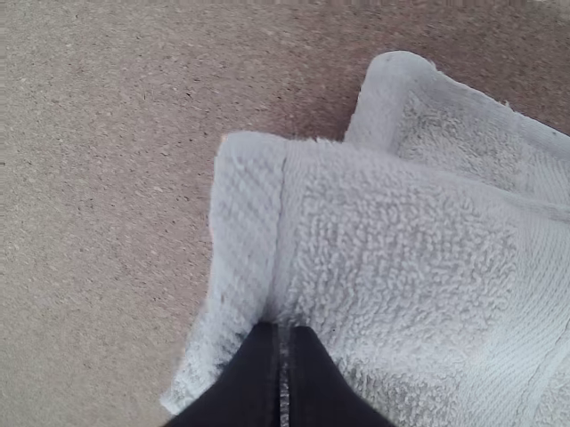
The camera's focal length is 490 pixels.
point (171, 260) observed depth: 16.1 cm.
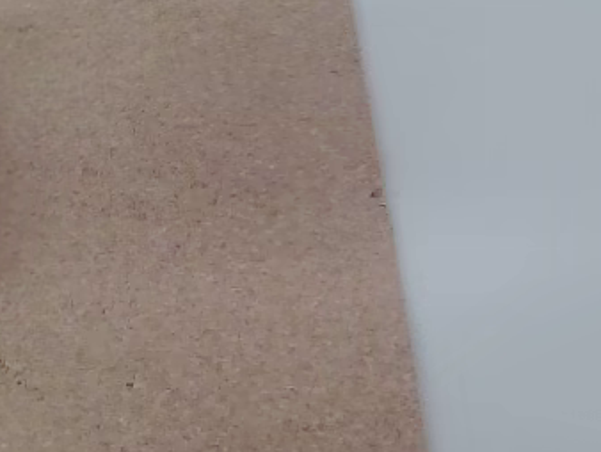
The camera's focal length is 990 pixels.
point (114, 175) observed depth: 33.2 cm.
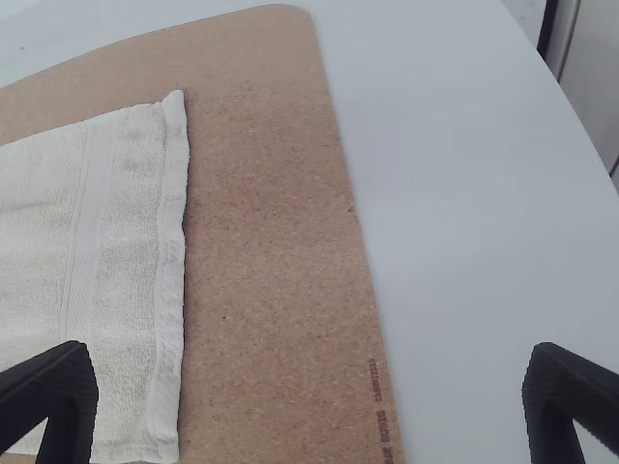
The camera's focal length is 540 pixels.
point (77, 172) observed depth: 36.7 cm.
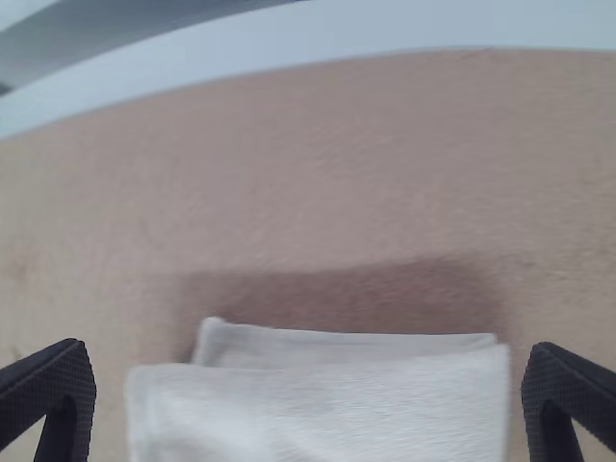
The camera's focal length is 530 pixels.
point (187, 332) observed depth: 34.4 cm.
